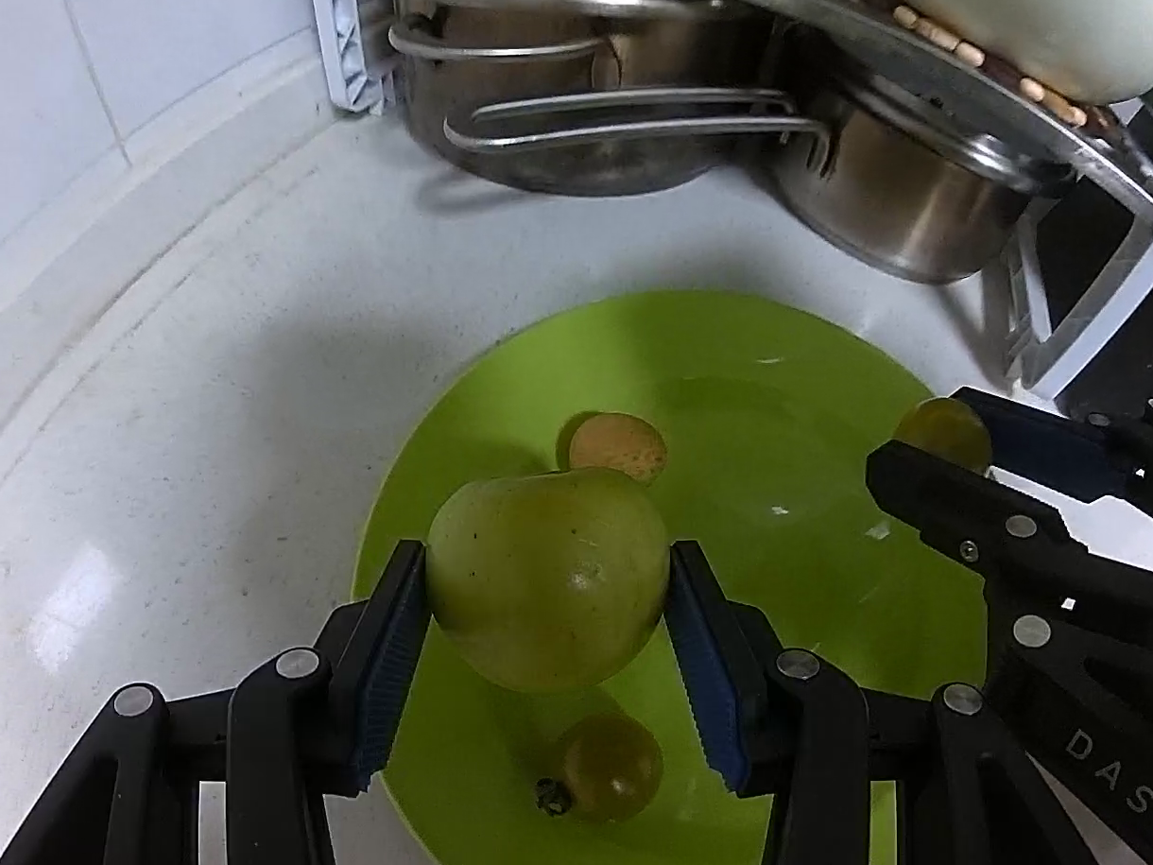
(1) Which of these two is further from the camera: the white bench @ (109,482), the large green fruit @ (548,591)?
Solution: the white bench
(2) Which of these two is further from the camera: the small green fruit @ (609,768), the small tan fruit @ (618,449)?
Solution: the small tan fruit
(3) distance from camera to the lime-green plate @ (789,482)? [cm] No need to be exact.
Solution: 18cm
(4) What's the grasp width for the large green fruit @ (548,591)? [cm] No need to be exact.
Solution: 5cm
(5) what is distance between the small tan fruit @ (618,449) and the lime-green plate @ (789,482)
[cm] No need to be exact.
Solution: 7cm
